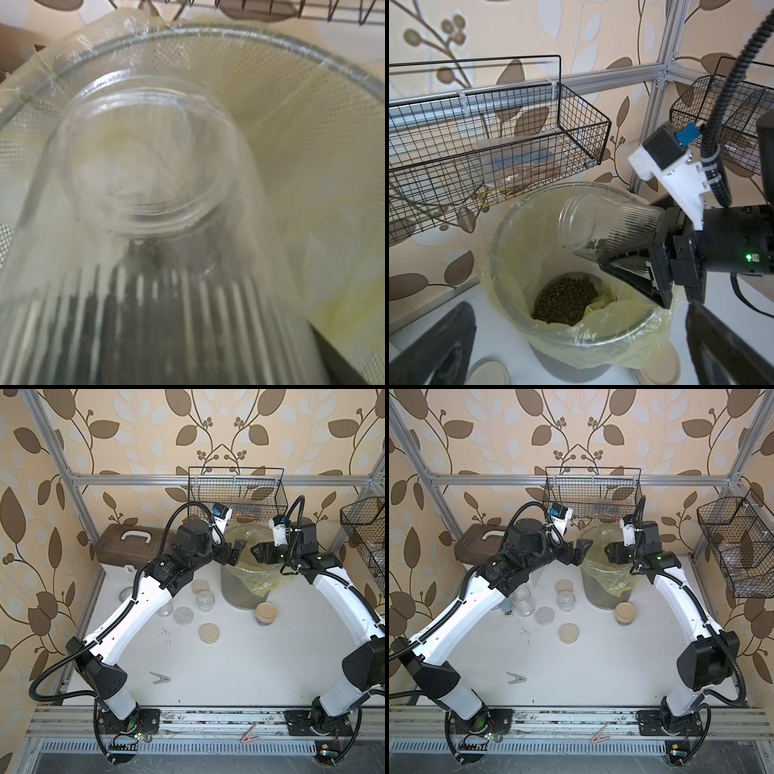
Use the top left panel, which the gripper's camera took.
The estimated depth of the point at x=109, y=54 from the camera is 8.1 inches.
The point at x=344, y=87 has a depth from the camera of 7.2 inches.
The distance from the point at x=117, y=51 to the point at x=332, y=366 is 7.9 inches.
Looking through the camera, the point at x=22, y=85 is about 7.8 inches away.
